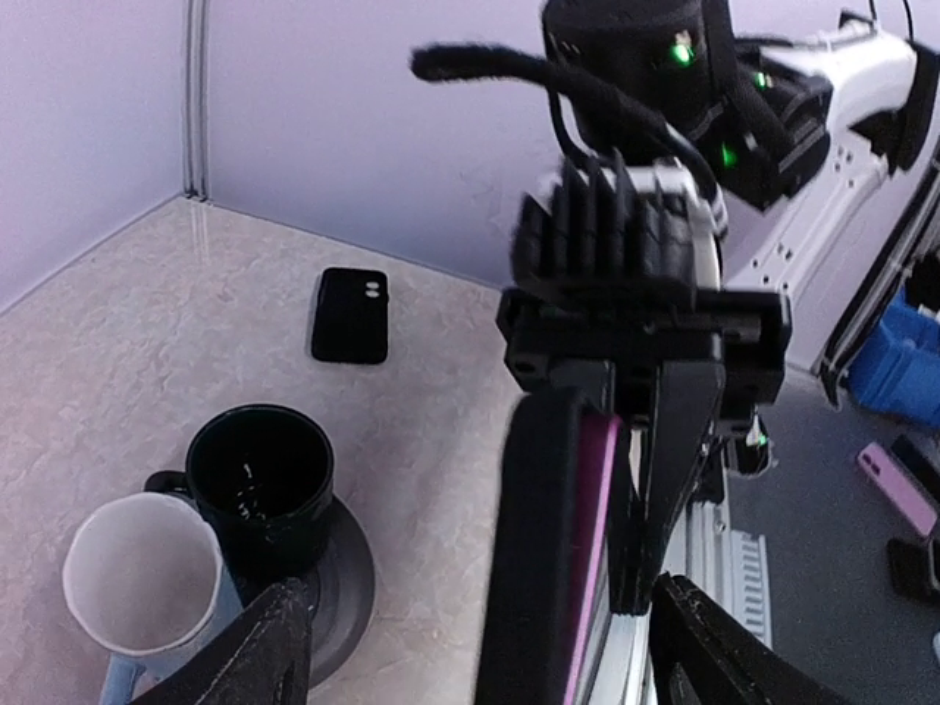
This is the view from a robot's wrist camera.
Would the centre of the photo get closer to the black mug near <265, 478> if the black mug near <265, 478> were nudged slightly leftward?
Answer: no
If the camera turned away from the black mug near <265, 478> by mistake, from which edge of the view would the black mug near <265, 478> leave, left or right?
Answer: left
A rope from the camera is just long enough to reach the black mug near <265, 478>. Would it reach the pale mug near <140, 588> too?
Answer: yes
